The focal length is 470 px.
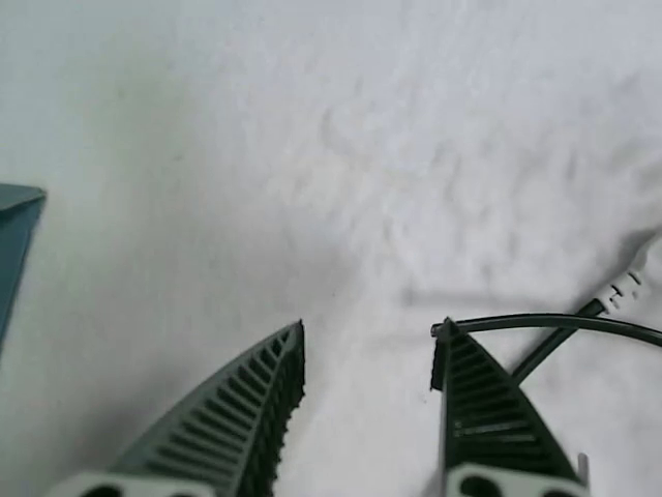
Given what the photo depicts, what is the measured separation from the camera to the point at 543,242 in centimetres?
17.3

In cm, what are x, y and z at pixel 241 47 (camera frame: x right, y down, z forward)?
(-3.8, -8.6, 19.9)

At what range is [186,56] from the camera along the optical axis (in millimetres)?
200

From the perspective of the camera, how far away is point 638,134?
17.8 centimetres

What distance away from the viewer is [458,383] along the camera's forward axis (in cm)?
10.0

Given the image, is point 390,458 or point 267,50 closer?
point 390,458

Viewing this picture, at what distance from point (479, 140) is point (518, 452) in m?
0.130

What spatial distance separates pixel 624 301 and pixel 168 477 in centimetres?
15.4

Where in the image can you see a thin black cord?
(549, 321)

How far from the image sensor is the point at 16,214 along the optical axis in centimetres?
18.8

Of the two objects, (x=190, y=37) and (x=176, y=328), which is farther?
(x=190, y=37)

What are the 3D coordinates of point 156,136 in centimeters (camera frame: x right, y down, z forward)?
(-7.2, -4.7, 19.4)

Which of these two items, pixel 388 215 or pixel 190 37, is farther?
pixel 190 37

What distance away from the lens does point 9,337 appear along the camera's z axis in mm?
181

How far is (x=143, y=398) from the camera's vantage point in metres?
0.172

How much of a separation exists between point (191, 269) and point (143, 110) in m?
0.072

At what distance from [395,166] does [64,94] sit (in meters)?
0.145

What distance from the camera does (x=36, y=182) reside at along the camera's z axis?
194 millimetres
